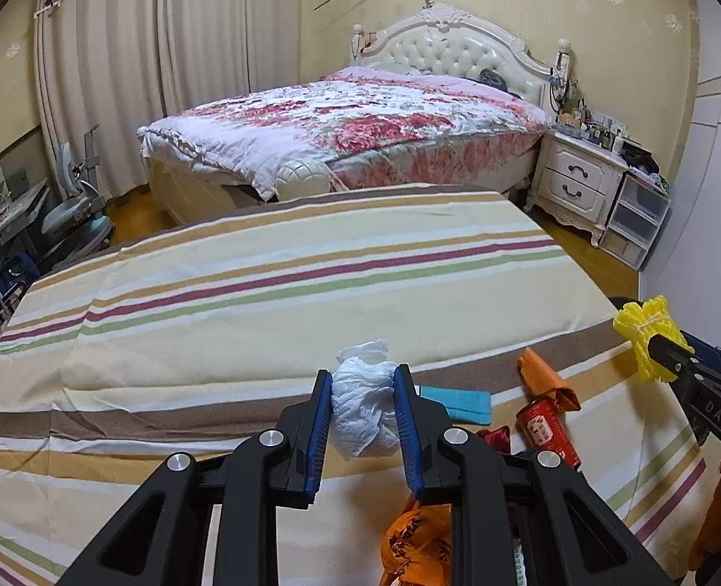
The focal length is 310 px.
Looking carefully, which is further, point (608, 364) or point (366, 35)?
point (366, 35)

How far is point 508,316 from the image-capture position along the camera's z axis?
0.774ft

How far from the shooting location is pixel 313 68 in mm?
2584

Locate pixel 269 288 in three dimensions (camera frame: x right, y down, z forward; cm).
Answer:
(-7.9, -0.4, 26.3)

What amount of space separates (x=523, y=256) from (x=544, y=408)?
18.7 cm

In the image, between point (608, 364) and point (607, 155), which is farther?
point (607, 155)

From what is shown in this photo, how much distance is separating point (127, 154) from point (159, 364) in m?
2.655

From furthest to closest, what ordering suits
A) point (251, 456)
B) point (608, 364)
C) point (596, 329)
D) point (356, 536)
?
point (596, 329) → point (608, 364) → point (356, 536) → point (251, 456)

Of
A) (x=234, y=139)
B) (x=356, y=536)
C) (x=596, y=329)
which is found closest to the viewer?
(x=356, y=536)

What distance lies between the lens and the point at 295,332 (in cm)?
22.8

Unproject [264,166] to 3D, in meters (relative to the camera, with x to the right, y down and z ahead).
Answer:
(-0.175, -0.230, 0.513)

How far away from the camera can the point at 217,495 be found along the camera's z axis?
0.198 ft

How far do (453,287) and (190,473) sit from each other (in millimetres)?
242

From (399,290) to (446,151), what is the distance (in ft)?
2.305

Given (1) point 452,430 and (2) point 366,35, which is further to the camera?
(2) point 366,35

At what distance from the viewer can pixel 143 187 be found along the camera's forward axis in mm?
2075

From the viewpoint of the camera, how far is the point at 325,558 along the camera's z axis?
0.380 feet

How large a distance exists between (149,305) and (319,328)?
6.85 inches

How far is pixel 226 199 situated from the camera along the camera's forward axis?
27.44 inches

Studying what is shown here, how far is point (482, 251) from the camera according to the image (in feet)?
0.977

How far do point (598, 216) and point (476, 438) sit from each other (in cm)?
190.5

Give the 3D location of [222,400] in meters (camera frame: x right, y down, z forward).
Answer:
(-0.092, 0.071, 0.184)

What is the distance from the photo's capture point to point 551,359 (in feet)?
0.663
